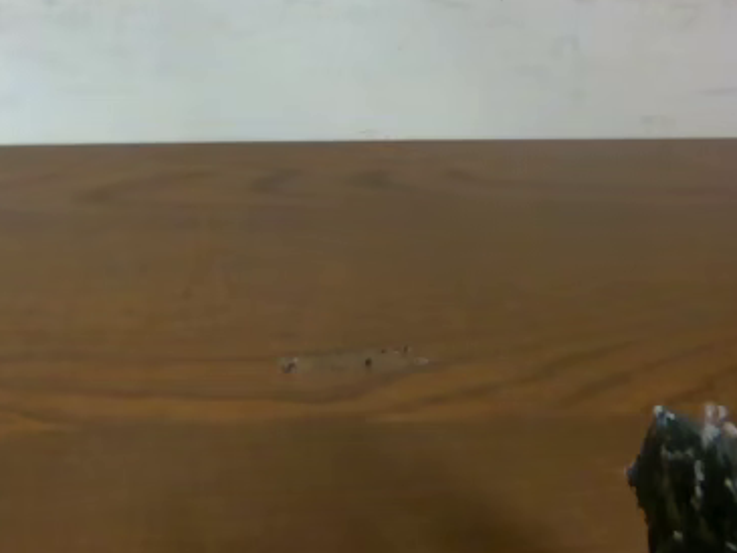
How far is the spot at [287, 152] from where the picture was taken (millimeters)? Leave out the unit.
587
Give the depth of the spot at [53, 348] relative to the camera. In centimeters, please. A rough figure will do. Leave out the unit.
35
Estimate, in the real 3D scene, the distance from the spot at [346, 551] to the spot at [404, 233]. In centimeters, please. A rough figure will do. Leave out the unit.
26
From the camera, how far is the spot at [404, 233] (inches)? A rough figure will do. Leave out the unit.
19
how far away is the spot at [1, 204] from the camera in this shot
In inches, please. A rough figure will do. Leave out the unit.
19
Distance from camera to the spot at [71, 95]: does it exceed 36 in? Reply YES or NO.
NO
